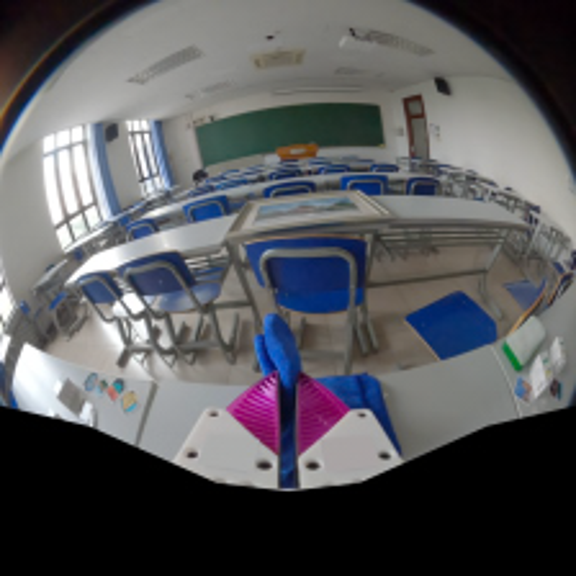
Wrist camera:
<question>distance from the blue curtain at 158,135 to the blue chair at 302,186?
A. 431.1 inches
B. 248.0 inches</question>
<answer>B</answer>
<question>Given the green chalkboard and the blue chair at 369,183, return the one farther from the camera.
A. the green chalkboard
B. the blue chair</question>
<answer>A</answer>
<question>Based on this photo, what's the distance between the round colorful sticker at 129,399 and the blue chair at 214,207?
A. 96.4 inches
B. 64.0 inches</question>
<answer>B</answer>
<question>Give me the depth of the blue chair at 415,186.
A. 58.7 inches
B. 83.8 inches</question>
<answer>A</answer>
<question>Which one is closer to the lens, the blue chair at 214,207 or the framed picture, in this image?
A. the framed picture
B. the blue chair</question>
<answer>A</answer>
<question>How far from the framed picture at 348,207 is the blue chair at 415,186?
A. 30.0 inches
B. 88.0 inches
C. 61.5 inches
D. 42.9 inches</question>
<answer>D</answer>
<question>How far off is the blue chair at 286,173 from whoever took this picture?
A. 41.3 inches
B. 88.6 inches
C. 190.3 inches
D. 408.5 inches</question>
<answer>B</answer>
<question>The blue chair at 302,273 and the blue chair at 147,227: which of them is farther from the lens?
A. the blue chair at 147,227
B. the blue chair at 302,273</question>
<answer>A</answer>
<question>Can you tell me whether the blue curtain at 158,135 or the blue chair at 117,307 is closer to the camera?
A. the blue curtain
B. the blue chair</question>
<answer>B</answer>
